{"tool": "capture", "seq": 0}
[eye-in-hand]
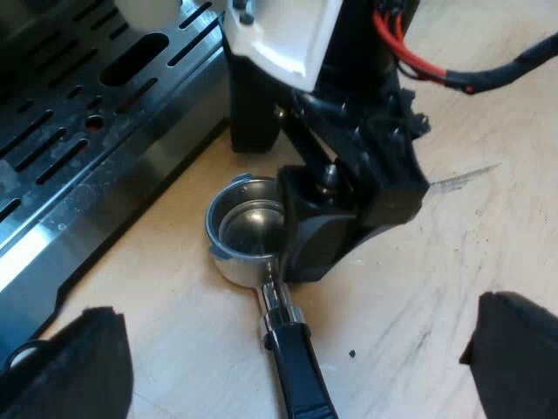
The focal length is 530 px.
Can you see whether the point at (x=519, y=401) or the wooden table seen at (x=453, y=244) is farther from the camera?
wooden table seen at (x=453, y=244)
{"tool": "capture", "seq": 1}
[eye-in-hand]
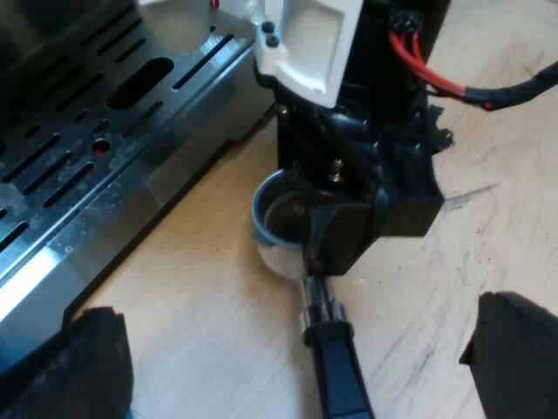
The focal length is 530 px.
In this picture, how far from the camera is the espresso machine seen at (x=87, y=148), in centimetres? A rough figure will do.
31
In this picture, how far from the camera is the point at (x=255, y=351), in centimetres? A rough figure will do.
30
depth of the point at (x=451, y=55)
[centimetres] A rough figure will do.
46
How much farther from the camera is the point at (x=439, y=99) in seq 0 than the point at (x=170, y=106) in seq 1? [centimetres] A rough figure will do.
8
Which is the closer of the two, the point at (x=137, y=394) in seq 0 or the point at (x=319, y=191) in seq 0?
point at (x=319, y=191) in seq 0
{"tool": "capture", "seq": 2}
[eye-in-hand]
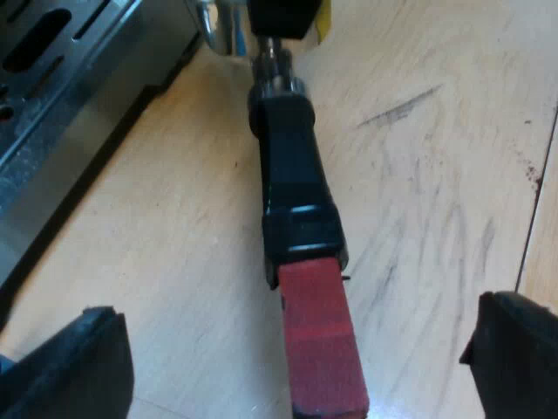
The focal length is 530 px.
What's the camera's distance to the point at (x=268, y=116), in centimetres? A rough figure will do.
19
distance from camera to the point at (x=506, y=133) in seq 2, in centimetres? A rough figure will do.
33
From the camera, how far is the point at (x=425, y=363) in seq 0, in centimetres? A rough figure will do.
29
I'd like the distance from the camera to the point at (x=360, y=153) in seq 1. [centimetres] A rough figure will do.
19
